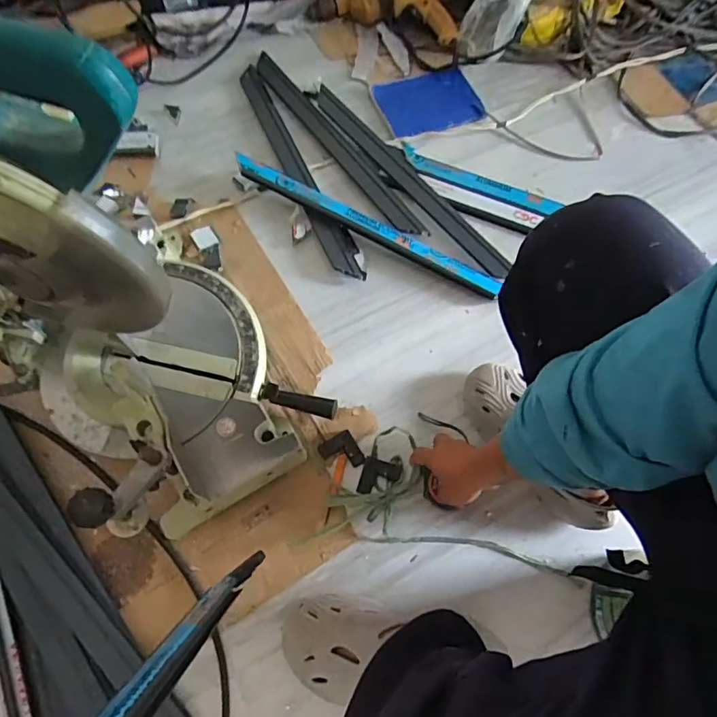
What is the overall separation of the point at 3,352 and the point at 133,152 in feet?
1.488

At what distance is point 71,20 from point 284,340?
0.746 metres

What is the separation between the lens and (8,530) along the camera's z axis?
2.156 ft

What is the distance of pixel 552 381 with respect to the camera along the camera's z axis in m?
0.396

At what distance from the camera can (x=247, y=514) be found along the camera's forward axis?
71.5 cm

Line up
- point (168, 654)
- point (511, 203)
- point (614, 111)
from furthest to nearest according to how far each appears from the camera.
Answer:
point (614, 111), point (511, 203), point (168, 654)

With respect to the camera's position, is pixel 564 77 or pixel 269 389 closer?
pixel 269 389

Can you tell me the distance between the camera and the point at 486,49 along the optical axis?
42.50 inches

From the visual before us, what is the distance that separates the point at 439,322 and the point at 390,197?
0.259m

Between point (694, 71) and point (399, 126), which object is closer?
point (399, 126)

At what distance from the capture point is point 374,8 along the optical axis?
1075 mm

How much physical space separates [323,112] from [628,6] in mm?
755

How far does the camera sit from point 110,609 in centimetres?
64.9

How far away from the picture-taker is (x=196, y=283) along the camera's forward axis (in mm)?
774

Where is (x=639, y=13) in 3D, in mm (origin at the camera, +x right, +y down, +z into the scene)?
(639, -785, 1145)

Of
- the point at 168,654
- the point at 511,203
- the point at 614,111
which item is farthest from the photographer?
the point at 614,111

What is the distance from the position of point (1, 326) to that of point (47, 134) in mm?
333

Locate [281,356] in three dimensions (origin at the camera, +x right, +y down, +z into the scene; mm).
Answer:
(-123, -4, 804)

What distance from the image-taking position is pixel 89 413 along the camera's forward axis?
2.230ft

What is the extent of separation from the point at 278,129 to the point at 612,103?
0.715 m

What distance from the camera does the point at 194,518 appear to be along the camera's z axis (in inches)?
27.49

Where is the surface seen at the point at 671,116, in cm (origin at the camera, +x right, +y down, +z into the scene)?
(67.0, -51.8, 107.8)

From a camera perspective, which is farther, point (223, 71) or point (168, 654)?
point (223, 71)
